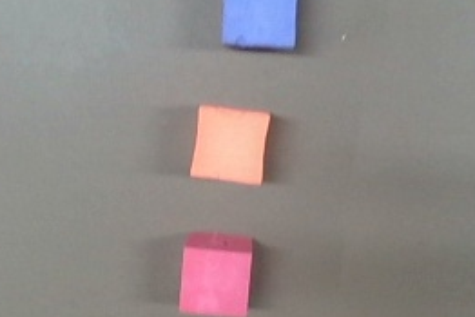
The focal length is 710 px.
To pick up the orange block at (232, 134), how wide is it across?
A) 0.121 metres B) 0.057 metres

B

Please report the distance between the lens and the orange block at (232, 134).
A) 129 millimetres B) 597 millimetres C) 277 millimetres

B

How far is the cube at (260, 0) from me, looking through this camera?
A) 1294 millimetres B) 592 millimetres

B

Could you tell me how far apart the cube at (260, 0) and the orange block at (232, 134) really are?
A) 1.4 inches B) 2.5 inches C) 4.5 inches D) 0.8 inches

C

